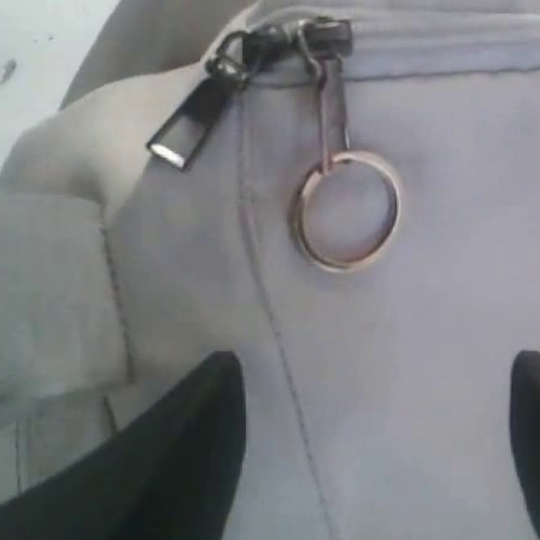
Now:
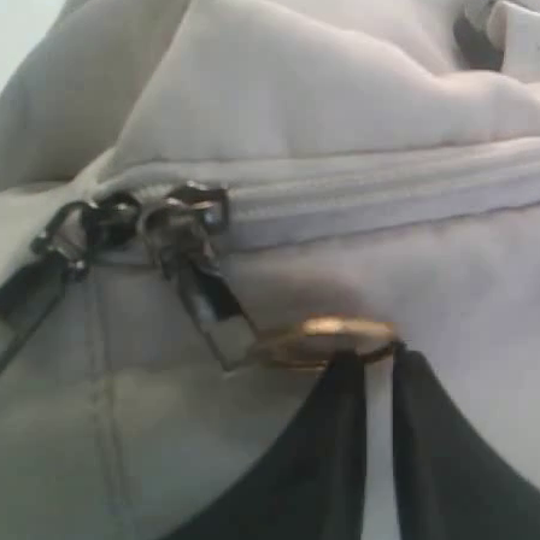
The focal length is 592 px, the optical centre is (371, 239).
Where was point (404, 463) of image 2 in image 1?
on the gripper
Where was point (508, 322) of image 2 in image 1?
[529, 162]
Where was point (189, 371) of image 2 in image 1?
[305, 172]
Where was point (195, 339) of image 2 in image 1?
[309, 149]
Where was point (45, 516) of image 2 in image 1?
[209, 259]
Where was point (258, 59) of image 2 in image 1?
out of view
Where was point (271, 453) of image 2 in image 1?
on the gripper
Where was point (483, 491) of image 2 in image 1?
on the gripper
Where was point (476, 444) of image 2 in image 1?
on the gripper
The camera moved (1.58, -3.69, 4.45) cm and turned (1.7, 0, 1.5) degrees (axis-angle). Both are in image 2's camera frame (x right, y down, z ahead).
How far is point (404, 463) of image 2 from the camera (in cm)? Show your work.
Same point in image 1: it moves with the camera, so can't triangulate
Estimated depth ≈ 9.1 cm
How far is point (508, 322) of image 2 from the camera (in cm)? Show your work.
Same point in image 1: (529, 162)
Lens distortion: small
Corrected for the turn = (529, 162) rotated by (-1.7, 0, -1.5) degrees = (527, 176)
Disparity in y = 176 - 322 = -146 px
Pixels from centre = 176 - 239 = -63 px
Depth = (focal length · move down - pixels from centre · move ahead) / disparity = (592 · (-3.69) - (-63) · 4.45) / (-146) = (-2184.48 - (-280.35)) / (-146) = -1904.13 / (-146) = 13.0 cm
